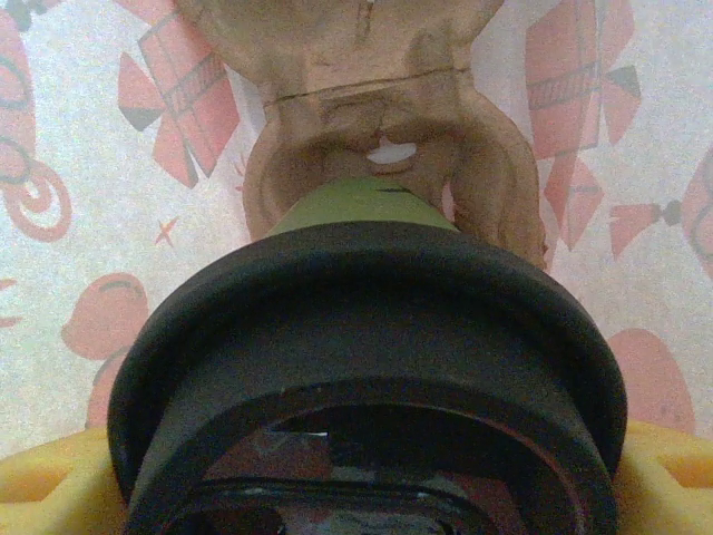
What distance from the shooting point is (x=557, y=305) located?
61 mm

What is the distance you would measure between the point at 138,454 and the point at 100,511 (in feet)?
0.037

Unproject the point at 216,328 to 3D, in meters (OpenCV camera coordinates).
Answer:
(-0.021, 0.009, 0.065)

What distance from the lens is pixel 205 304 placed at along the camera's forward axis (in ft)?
0.201

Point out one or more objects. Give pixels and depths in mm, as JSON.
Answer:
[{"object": "takeout coffee", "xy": [368, 323], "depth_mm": 55}]

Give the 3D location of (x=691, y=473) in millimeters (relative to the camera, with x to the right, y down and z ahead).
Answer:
(54, 33, 69)

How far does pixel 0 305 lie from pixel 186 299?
0.209 meters

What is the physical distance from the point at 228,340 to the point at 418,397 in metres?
0.028

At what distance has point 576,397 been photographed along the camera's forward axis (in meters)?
0.071

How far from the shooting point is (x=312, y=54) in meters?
0.145

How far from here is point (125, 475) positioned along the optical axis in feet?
0.241

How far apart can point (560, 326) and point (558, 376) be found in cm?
1.2

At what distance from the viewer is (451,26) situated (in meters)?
0.141

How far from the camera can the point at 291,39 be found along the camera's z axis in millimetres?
146

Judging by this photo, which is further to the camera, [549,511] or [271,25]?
[271,25]

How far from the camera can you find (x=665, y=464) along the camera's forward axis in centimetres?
6.8

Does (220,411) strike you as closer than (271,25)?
Yes

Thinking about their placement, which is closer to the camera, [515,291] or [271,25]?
[515,291]
